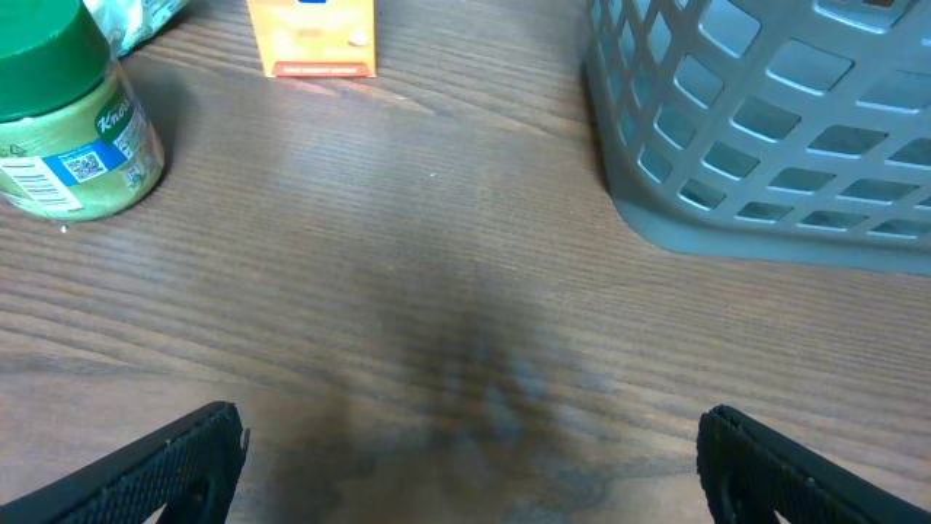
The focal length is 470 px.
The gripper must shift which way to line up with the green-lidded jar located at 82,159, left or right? left
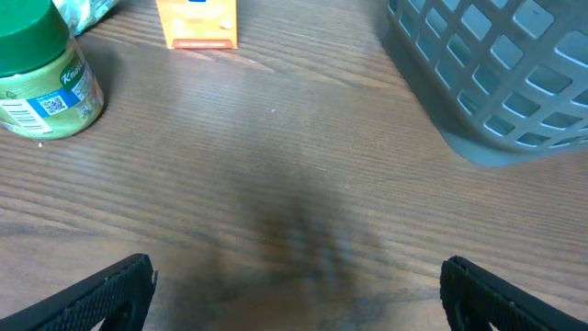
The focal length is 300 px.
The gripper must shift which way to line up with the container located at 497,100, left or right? right
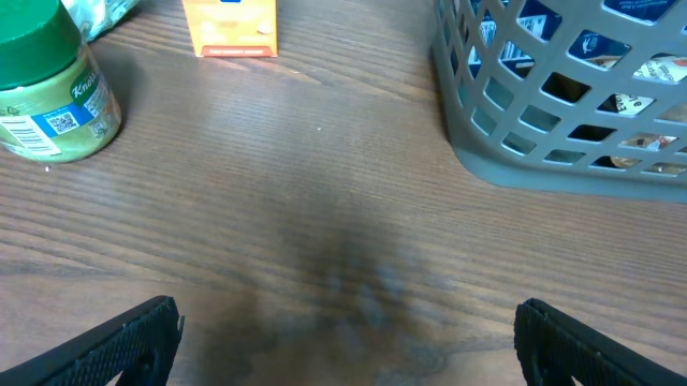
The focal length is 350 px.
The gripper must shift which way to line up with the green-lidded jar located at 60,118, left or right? left
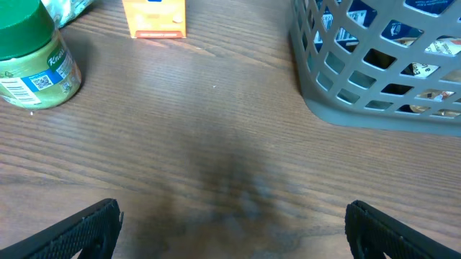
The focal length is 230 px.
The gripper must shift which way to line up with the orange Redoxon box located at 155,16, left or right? left
